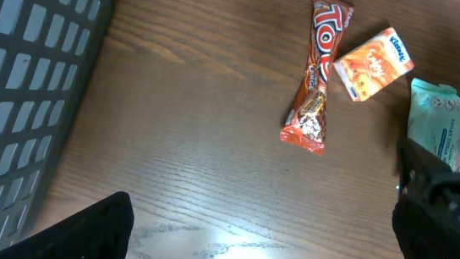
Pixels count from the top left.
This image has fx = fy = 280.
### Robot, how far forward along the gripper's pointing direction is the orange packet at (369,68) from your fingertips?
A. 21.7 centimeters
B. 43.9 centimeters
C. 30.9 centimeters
A

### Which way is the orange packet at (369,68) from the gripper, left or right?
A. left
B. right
B

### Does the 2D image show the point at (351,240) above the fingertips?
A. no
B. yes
A

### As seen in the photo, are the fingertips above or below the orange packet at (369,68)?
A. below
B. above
A

